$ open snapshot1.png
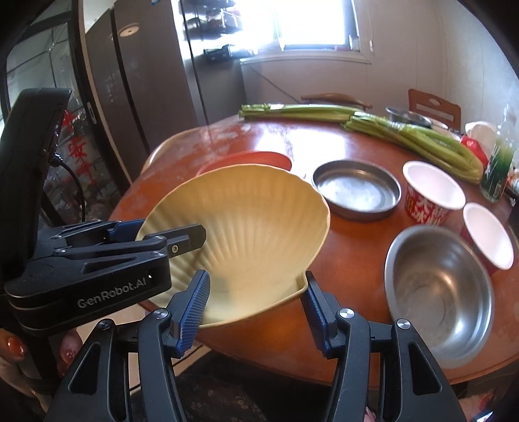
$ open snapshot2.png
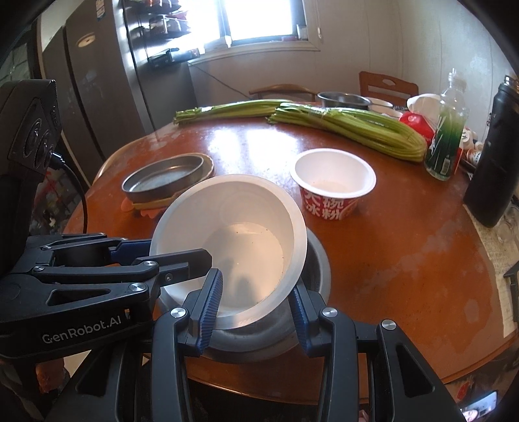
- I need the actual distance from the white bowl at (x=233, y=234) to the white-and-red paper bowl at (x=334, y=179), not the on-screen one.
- about 183 mm
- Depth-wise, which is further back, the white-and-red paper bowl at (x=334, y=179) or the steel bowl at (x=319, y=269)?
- the white-and-red paper bowl
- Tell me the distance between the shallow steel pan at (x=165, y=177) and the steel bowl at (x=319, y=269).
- about 286 mm
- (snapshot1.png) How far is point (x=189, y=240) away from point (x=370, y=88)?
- about 1492 mm
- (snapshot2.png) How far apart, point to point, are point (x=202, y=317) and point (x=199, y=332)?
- about 7 mm
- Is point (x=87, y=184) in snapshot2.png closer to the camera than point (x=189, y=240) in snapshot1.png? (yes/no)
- no
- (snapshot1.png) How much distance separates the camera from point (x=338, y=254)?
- about 201 mm
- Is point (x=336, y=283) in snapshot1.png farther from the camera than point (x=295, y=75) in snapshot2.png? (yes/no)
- no
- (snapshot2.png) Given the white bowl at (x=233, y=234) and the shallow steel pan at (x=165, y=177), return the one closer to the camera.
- the white bowl
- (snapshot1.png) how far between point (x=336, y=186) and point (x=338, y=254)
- about 128 mm
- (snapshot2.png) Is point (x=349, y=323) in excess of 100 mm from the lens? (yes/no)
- no
